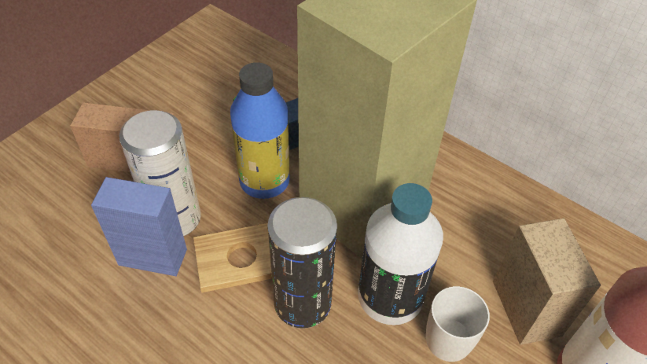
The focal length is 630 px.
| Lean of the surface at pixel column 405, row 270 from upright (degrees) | 0° |
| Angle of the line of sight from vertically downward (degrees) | 38° |
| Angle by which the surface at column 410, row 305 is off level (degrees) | 90° |
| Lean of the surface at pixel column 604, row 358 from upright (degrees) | 0° |
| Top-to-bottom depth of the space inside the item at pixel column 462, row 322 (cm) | 5.2 centimetres |
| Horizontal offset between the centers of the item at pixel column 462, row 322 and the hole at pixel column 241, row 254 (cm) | 20.7 centimetres |
